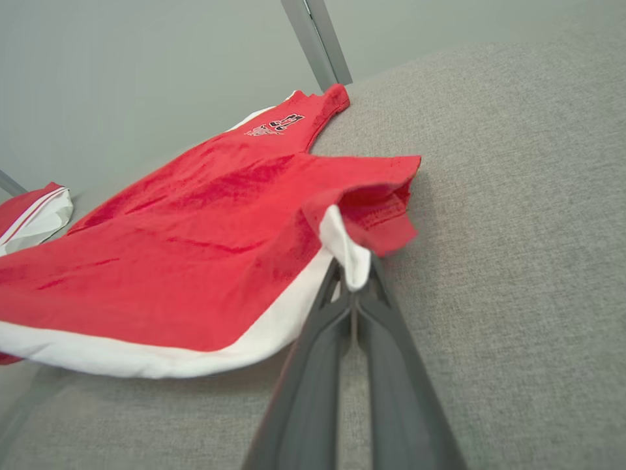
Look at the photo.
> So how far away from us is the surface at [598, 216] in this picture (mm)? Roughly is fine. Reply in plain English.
Around 128 mm.
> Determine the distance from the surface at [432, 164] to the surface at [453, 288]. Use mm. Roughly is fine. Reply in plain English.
Straight line: 87 mm.
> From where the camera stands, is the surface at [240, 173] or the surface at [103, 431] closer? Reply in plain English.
Should be the surface at [103, 431].
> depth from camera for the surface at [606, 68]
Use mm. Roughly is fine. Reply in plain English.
That's 187 mm.
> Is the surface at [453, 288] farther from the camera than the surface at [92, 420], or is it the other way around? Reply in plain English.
The surface at [92, 420] is the more distant one.
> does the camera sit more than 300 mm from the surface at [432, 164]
No
